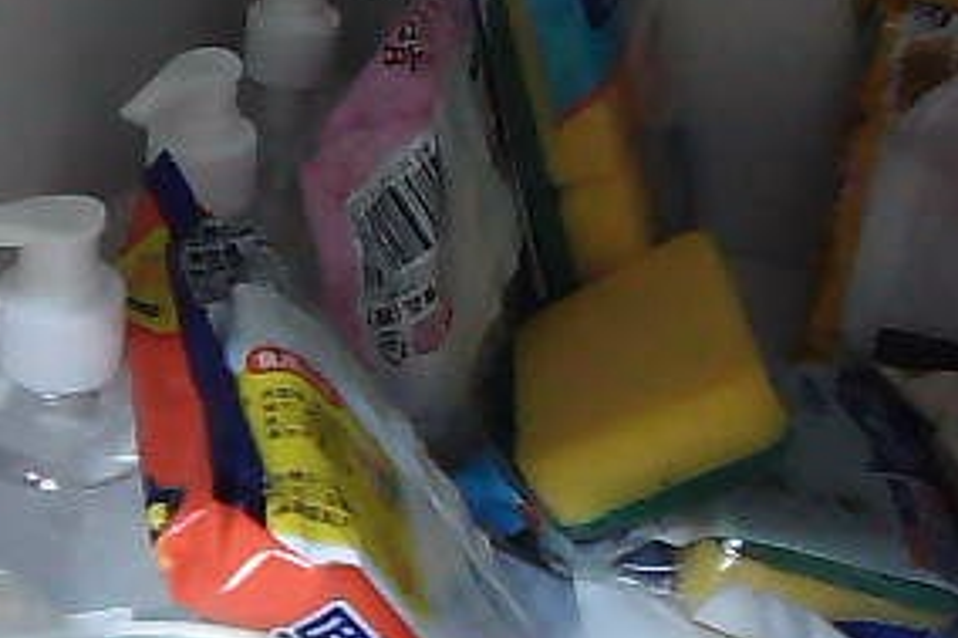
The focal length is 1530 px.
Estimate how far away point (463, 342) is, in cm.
46.3
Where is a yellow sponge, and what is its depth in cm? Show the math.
Position in the image: (645, 393)
Edge pixels: (517, 437), (750, 331)
Apparent size = √((750 − 517)² + (437 − 331)²) = 256 px
Real size ≈ 7.1 cm
Distance = focal length × real size / apparent size = 1530 × 7.1 / 256 = 42.4 cm
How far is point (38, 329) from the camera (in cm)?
33.8
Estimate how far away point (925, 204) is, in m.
0.502
